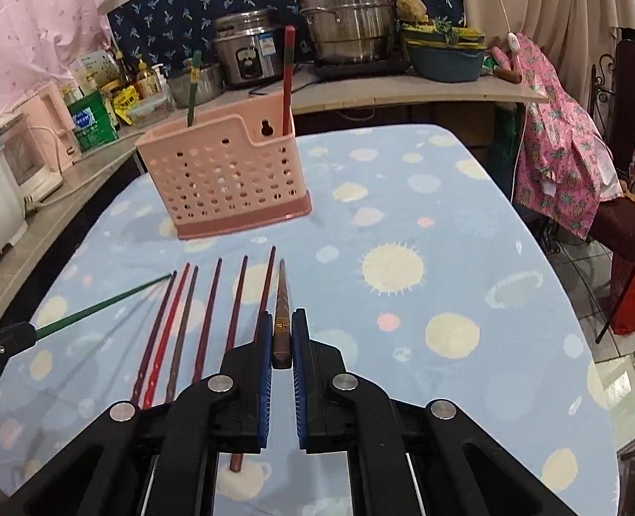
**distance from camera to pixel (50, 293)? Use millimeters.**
362 millimeters

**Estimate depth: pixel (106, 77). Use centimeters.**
91.1 centimeters

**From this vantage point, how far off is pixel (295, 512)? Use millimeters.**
161 millimeters

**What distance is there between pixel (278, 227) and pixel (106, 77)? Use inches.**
46.2 inches

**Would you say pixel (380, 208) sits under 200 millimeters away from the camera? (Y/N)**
N

